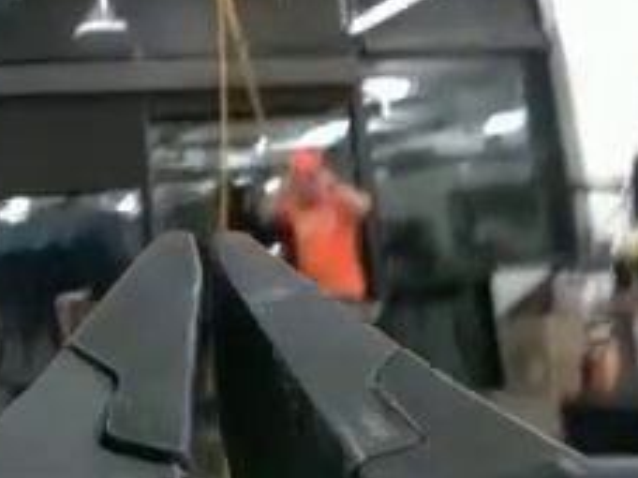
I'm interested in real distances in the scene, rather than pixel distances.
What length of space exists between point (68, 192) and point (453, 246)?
6.856 feet

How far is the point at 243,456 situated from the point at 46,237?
15.086 ft

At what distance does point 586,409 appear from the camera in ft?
13.01

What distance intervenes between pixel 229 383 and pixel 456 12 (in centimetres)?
556.9

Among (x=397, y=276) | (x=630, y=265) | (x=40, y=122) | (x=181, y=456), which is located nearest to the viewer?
(x=181, y=456)

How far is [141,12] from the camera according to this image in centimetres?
486.0

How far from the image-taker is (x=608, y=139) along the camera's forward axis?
17.002ft

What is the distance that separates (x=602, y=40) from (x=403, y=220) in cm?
148.0

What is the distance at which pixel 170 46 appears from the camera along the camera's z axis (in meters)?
4.88

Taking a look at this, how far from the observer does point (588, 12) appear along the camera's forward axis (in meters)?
5.32

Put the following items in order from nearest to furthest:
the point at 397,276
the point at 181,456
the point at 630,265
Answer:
the point at 181,456 < the point at 630,265 < the point at 397,276

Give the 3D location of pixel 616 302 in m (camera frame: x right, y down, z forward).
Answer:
(1.195, 0.242, 4.139)

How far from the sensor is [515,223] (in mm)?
5301

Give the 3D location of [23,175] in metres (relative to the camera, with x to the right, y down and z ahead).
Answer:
(-1.515, -0.315, 4.502)

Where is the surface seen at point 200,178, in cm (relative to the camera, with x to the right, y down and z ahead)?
(-63.2, -31.9, 479.7)

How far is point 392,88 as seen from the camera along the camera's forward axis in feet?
17.22

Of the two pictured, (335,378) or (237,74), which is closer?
(335,378)

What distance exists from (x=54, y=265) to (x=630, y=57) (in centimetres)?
325.5

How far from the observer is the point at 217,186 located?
15.800 ft

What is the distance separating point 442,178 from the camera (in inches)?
206.18

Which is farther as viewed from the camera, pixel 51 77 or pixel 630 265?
pixel 51 77

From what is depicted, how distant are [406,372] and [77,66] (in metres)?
4.89

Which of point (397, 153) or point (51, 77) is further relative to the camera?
point (397, 153)
